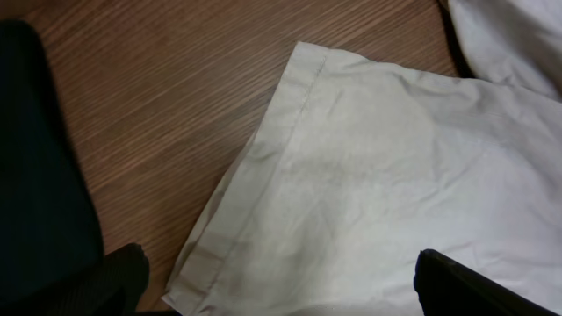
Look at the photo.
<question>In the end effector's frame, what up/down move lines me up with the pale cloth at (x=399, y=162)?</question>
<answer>Down by 0.043 meters</answer>
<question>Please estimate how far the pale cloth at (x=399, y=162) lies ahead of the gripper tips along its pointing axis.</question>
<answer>About 0.155 meters</answer>
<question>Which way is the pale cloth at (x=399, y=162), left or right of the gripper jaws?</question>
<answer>Right</answer>
